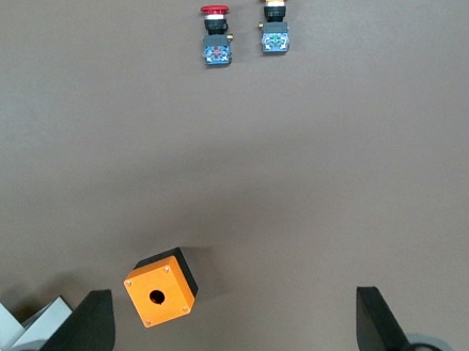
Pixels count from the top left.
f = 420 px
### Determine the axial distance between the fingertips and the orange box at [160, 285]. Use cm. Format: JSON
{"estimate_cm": 39.0}

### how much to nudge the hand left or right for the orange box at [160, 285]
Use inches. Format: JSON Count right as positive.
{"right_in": -5.0}

